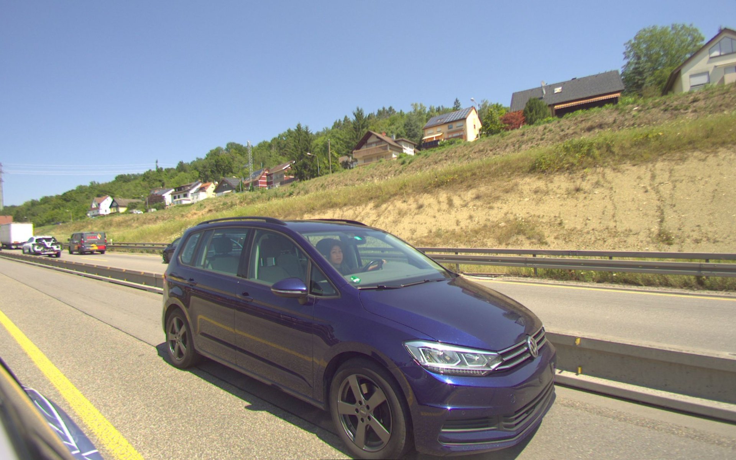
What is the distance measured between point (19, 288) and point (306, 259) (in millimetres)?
11468

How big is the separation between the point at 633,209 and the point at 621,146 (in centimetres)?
568

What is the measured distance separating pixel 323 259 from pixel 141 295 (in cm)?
738

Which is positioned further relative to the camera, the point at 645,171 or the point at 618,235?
the point at 645,171

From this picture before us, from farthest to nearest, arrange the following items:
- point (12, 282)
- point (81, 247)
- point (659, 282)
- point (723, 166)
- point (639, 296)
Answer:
point (81, 247)
point (723, 166)
point (12, 282)
point (659, 282)
point (639, 296)

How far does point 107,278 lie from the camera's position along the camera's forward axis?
40.8ft

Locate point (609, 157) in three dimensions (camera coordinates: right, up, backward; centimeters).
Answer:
(1224, 342, -1893)

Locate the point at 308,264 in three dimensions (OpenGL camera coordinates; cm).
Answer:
(-67, -43, -478)

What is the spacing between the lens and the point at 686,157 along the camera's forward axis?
1656 centimetres

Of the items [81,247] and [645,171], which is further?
[81,247]

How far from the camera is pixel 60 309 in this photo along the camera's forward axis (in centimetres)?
787

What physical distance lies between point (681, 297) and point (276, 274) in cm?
860

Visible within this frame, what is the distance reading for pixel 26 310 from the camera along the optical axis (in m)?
7.85

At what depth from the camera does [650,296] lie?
8.69m

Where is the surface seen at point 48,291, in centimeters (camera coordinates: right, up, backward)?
(-872, -170, -1064)

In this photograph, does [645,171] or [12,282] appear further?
[645,171]

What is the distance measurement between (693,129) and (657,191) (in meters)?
5.08

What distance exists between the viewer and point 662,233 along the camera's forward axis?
530 inches

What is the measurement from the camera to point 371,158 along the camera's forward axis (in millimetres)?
75762

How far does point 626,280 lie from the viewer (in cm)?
1020

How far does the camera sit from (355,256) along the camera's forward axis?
14.8ft

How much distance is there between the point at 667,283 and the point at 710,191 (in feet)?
25.0

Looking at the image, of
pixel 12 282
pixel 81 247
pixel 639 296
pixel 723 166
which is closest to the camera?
pixel 639 296
